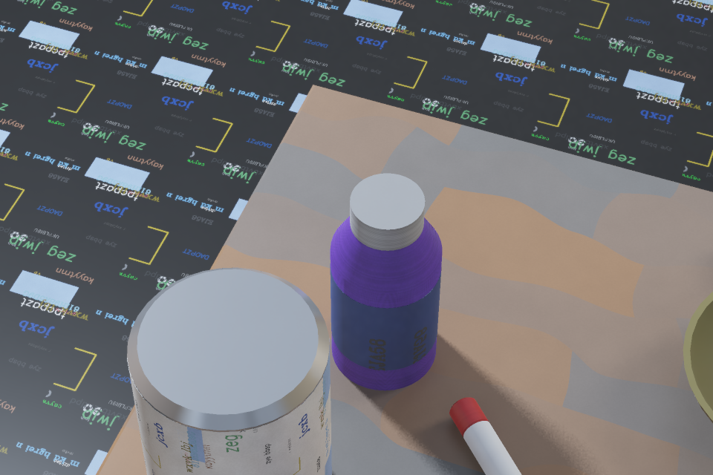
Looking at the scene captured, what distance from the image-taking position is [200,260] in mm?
1696

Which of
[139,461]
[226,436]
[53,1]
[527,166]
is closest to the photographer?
[226,436]

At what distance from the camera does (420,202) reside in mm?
674

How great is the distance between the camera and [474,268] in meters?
0.780

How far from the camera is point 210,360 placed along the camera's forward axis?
2.001 feet

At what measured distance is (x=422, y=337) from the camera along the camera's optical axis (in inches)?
28.17

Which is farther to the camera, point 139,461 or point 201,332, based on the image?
point 139,461

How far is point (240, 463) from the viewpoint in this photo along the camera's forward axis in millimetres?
612

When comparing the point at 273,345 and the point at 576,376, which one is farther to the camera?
the point at 576,376

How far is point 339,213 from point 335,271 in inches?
4.34

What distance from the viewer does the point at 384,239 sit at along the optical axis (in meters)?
0.670

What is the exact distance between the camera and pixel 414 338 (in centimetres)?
71.2

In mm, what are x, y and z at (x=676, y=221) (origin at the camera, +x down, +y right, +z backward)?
(-8, 151, -798)

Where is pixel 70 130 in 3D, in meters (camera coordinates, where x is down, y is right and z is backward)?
(-0.114, -0.306, -1.812)

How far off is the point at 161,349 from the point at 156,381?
0.014 meters

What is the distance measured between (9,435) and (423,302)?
0.945 m

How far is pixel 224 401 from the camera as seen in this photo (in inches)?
23.56

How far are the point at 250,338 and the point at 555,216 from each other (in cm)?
23.2

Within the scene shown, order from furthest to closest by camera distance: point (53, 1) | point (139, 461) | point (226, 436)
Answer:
1. point (53, 1)
2. point (139, 461)
3. point (226, 436)

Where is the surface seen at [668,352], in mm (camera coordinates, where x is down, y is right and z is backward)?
(51, 138, -749)

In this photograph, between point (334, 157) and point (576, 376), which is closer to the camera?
point (576, 376)

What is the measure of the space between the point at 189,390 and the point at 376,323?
120 mm

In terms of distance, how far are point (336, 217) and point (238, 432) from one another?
220 mm
